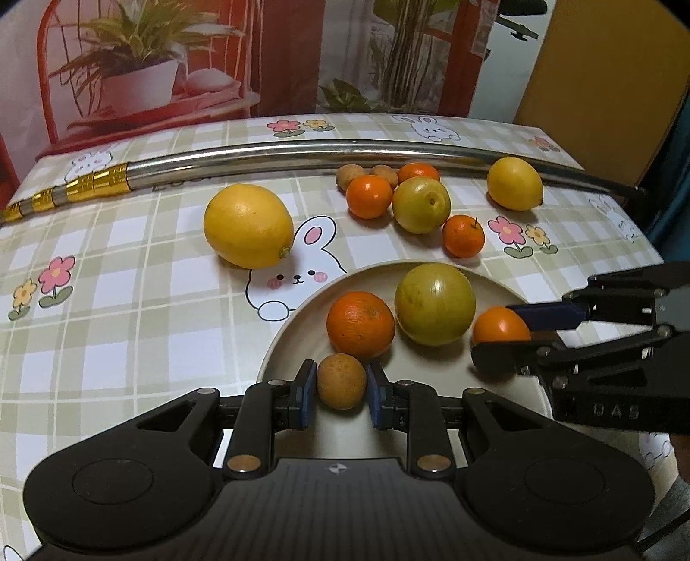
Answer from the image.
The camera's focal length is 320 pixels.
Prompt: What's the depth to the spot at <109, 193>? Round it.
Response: About 24cm

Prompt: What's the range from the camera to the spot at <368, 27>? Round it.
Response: About 43cm

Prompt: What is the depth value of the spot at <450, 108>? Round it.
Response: About 62cm

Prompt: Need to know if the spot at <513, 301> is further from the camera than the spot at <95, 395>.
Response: Yep

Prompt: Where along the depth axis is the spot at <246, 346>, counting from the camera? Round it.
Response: About 18cm

